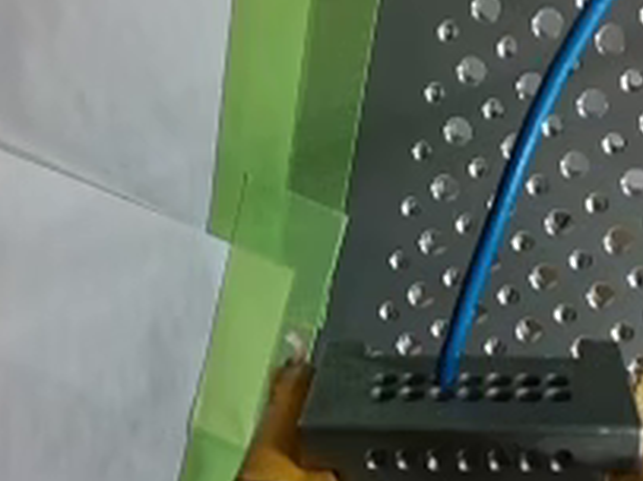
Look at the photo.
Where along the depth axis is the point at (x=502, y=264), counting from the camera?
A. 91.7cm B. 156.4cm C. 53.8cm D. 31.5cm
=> D
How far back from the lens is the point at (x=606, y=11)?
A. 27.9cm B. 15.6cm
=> A
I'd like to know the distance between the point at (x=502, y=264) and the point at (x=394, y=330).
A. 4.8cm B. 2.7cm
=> A
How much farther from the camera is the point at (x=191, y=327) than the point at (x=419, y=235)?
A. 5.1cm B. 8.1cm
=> A
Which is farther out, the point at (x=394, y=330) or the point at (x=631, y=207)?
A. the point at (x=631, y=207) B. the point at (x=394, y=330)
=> B
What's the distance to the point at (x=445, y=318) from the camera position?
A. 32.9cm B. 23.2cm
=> A
